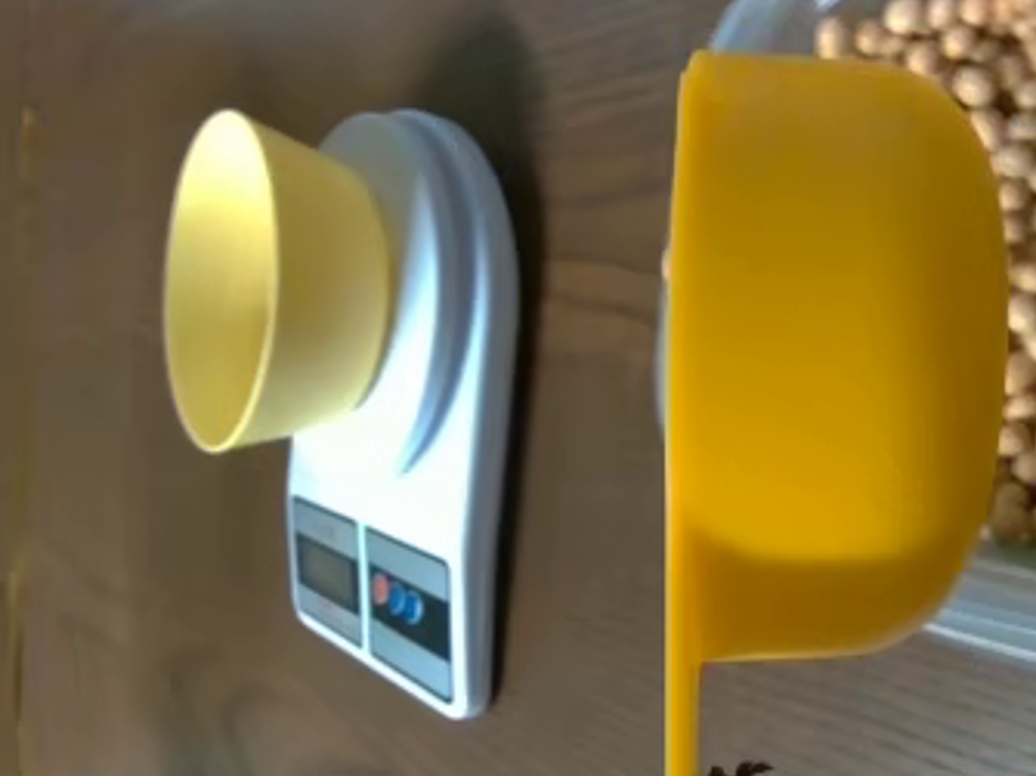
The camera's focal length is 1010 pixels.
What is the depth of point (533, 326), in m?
0.356
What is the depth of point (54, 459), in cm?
90.6
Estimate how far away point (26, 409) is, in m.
0.996
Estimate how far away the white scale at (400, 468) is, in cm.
38.8
